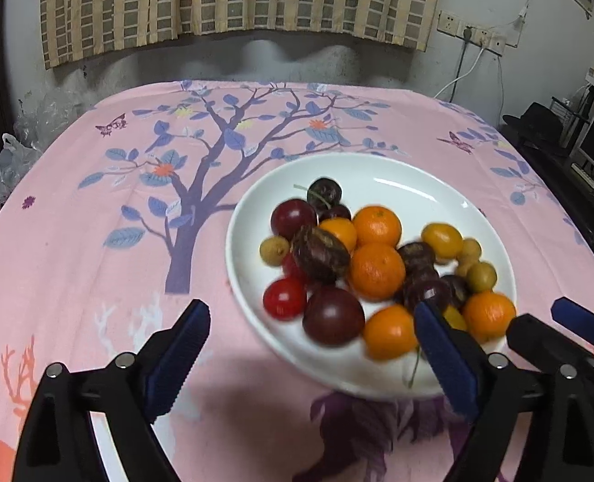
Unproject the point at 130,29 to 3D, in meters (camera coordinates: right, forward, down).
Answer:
(-0.519, 0.549, -0.626)

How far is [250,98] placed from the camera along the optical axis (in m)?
0.44

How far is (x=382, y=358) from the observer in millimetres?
166

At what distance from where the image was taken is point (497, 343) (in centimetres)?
15.7

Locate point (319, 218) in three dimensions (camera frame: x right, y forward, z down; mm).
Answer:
(21, 261, -22)

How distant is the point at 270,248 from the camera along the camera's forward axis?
215 millimetres

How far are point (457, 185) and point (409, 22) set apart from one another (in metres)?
0.68

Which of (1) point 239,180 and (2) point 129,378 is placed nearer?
(2) point 129,378

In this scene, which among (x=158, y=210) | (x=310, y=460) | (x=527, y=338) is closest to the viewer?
(x=527, y=338)

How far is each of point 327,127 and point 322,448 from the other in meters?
0.39

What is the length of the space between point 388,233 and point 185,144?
0.967 feet

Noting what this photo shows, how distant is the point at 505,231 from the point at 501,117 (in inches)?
42.51

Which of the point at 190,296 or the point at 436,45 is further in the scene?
the point at 436,45

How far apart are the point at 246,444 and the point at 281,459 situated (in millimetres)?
23

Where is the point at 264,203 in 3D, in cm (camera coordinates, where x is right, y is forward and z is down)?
(-3.0, 25.3, -3.4)

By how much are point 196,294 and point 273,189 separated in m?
0.12

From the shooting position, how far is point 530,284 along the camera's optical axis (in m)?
0.23

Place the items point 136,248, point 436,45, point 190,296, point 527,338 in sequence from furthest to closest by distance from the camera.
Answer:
point 436,45, point 136,248, point 190,296, point 527,338

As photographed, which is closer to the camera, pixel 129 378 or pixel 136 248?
pixel 129 378

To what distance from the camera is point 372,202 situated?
28.7 cm

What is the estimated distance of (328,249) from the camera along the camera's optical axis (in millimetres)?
176

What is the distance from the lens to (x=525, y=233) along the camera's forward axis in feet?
0.91

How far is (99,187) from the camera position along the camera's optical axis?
0.28 meters
